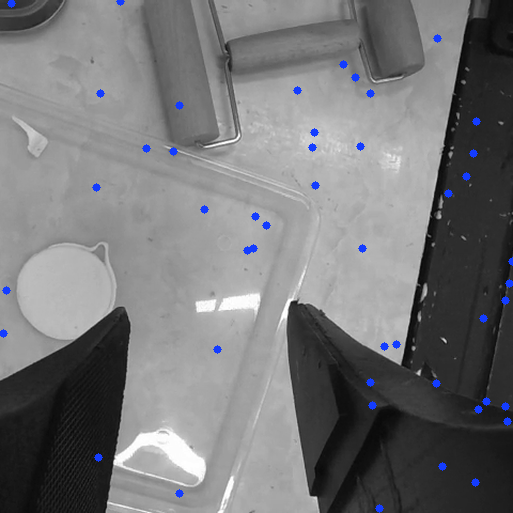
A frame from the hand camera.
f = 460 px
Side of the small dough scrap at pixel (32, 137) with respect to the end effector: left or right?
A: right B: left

B

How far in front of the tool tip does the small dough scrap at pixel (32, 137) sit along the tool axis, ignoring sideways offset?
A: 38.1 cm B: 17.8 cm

B

